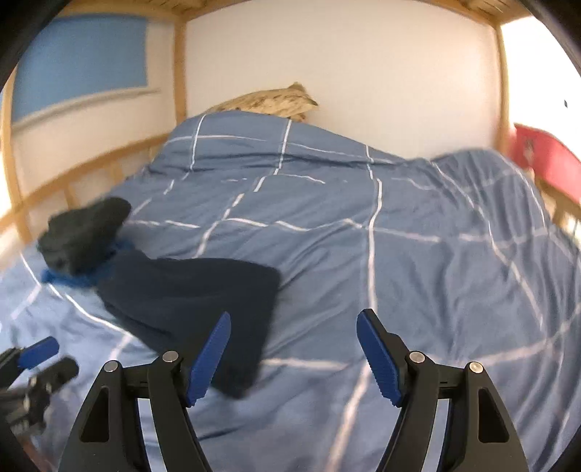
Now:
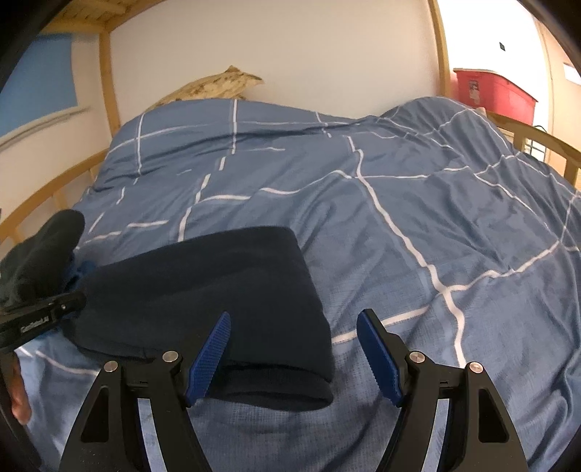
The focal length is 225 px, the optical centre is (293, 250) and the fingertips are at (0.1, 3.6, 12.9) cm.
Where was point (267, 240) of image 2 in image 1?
[256, 274]
